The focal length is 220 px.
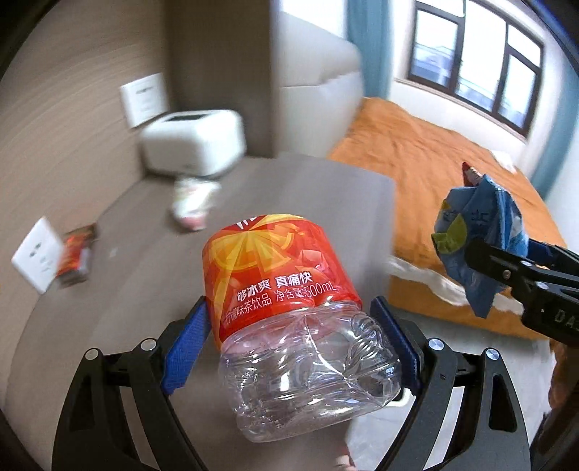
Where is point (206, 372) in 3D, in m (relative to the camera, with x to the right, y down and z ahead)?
(-0.069, 0.108, 0.152)

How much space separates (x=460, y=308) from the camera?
0.73 meters

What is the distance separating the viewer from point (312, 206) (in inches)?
11.34

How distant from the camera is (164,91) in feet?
0.98

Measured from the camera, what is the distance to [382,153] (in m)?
0.96

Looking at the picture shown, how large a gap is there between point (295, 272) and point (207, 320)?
53mm

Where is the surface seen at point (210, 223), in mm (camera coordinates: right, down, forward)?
(-100, -24, 266)

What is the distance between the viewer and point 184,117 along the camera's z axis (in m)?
0.29

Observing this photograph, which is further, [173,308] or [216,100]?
[216,100]

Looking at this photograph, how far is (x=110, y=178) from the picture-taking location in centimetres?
27.4

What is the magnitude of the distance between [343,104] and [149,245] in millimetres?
1020

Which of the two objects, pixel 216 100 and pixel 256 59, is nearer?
pixel 256 59

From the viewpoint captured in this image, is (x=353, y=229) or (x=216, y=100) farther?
(x=216, y=100)

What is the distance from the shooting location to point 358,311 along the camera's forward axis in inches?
3.48

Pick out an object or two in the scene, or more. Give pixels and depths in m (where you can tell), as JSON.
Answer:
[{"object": "crushed clear plastic bottle", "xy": [291, 315]}, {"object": "red packet", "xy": [76, 254]}, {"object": "white toaster", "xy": [192, 141], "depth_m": 0.278}, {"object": "brown table", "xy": [138, 261], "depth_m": 0.224}, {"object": "white crumpled wrapper", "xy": [192, 207], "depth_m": 0.243}]

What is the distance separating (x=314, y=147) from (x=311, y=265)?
0.62 m

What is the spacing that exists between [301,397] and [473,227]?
142 mm

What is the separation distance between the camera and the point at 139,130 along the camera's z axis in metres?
0.29
